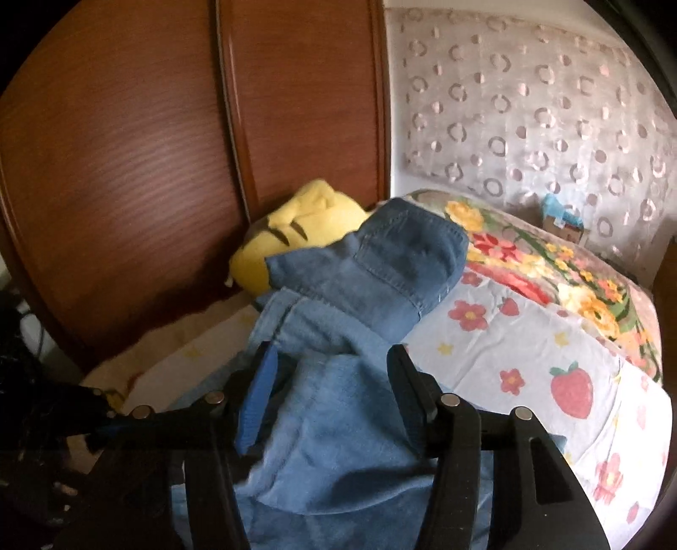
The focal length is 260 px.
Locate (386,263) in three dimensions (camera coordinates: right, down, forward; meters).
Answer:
(0.070, -0.021, 0.321)

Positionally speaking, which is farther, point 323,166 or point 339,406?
point 323,166

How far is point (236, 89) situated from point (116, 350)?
85.1 cm

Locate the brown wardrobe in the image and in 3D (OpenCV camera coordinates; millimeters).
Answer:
(169,148), at (-421, -344, 520)

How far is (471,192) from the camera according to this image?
1693 mm

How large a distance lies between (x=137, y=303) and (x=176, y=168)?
409mm

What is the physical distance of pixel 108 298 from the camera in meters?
0.540

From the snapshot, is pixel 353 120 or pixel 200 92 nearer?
pixel 200 92

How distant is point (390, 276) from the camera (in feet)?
0.974

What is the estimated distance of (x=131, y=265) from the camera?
0.570m

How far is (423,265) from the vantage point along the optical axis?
311 millimetres

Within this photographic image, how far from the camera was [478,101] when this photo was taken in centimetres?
125.6

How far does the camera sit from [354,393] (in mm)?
169

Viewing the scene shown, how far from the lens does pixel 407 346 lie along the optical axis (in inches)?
10.50

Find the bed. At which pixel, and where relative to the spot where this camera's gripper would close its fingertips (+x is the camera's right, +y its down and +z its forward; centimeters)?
(550,338), offset (28.6, 4.0, 11.5)

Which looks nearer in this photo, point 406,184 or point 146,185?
point 146,185

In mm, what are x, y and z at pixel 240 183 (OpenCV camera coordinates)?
(-262, -280, 691)

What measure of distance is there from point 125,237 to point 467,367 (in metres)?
0.777

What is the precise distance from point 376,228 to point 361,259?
84mm
